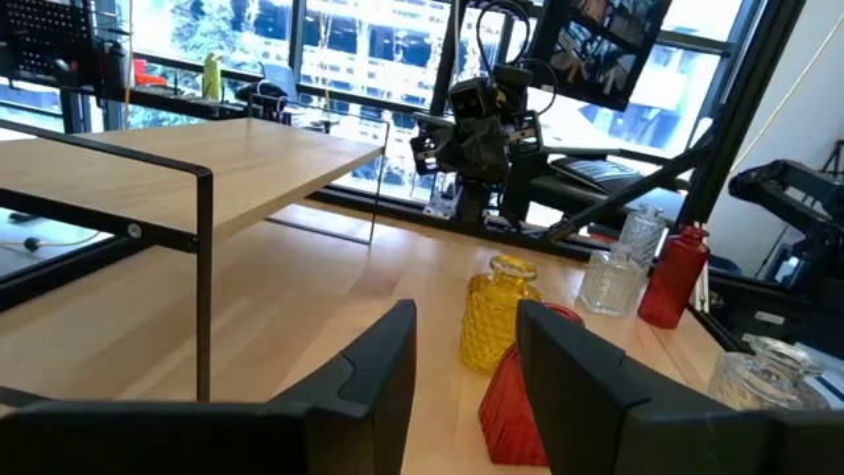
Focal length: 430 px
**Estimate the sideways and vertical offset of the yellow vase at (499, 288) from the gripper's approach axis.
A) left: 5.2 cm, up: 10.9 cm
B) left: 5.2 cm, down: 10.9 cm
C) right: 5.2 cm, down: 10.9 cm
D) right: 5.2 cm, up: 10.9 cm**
C

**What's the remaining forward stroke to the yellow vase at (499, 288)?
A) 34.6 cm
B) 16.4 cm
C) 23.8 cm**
C

